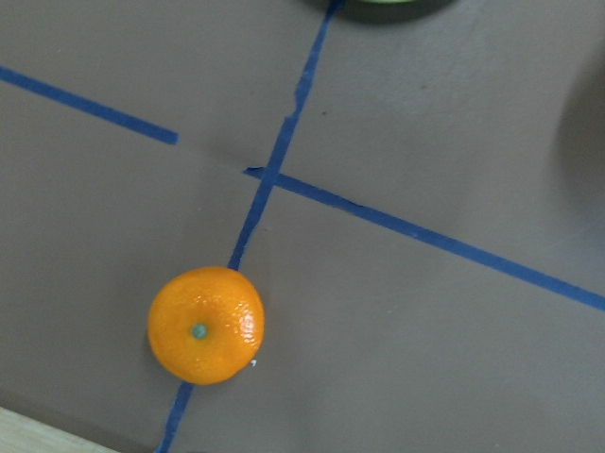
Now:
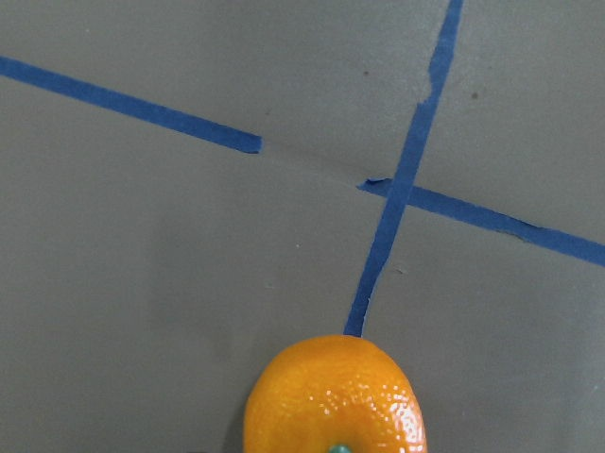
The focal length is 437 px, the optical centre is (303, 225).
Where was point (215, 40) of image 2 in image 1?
[148, 63]
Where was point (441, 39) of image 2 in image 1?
[305, 72]
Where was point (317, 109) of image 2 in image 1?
[216, 116]
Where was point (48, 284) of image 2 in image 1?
[30, 226]
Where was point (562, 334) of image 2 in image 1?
[369, 275]
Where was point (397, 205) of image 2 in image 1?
[267, 185]
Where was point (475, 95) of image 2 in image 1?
[324, 113]
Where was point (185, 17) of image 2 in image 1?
[128, 46]
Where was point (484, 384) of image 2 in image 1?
[316, 305]
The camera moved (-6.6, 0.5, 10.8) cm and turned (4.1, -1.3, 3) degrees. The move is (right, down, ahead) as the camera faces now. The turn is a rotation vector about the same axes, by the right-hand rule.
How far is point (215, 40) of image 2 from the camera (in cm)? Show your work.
Match in image 1: (148, 63)
Lens distortion: small
Without the rotation = (148, 63) rotated by (-4.1, 1.3, -3) degrees = (155, 107)
Parallax in y = 107 - 40 = 67 px
Pixels from centre = 107 - 225 = -118 px
Depth = (focal length × move down - pixels from centre × move ahead) / parallax = (437 × 0.5 - (-118) × 10.8) / 67 = (218.5 - (-1274.4)) / 67 = 1492.9 / 67 = 22.3 cm
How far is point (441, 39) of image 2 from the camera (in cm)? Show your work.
Match in image 1: (305, 72)
Lens distortion: small
Without the rotation = (305, 72) rotated by (-4.1, 1.3, -3) degrees = (308, 106)
Parallax in x = 308 - 441 = -133 px
Pixels from centre = 308 - 303 = 5 px
Depth = (focal length × move right - pixels from centre × move ahead) / parallax = (437 × (-6.6) - 5 × 10.8) / (-133) = (-2884.2 - 54) / (-133) = -2938.2 / (-133) = 22.1 cm
